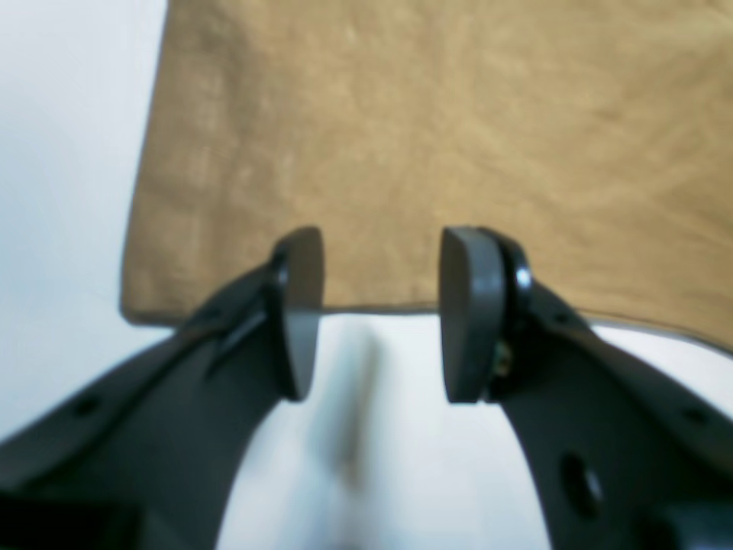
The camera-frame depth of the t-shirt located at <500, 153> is 18 cm.
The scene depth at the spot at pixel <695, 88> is 21 cm.
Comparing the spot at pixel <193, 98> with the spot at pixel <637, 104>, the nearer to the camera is the spot at pixel <193, 98>.
